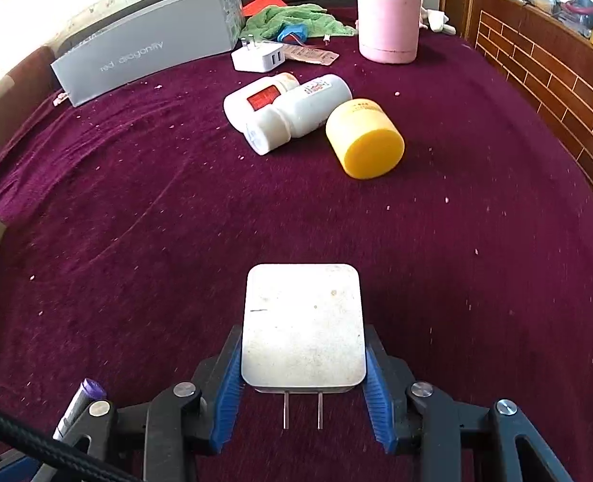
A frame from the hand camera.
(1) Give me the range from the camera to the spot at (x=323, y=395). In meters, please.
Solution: 0.110 meters.
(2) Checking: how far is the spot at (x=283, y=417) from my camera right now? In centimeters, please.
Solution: Looks like 10.6 centimeters.
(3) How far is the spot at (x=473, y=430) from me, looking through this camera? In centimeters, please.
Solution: About 5.8 centimeters from the camera.
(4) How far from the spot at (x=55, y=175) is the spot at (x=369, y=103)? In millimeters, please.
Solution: Roughly 320 millimeters in a straight line.
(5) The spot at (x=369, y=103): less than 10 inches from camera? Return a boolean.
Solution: true
